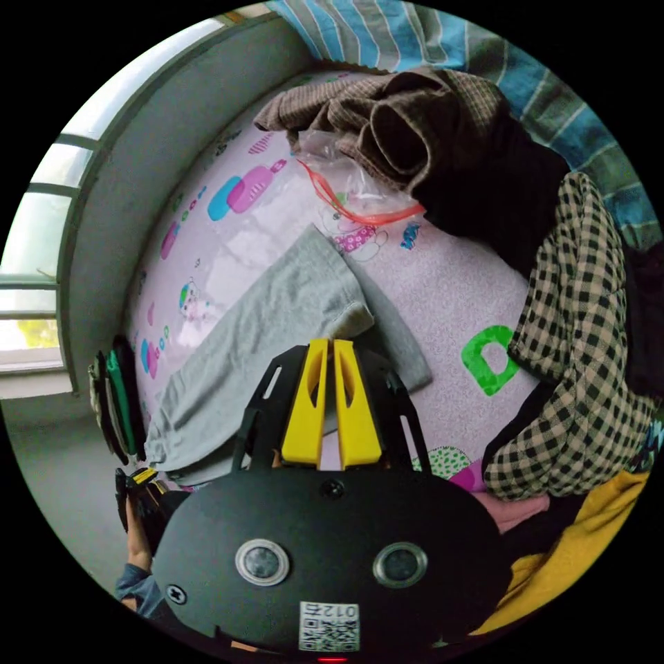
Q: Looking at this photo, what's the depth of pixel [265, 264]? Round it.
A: 15 inches
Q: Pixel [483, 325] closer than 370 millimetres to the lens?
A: yes
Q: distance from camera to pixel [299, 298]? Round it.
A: 13 inches
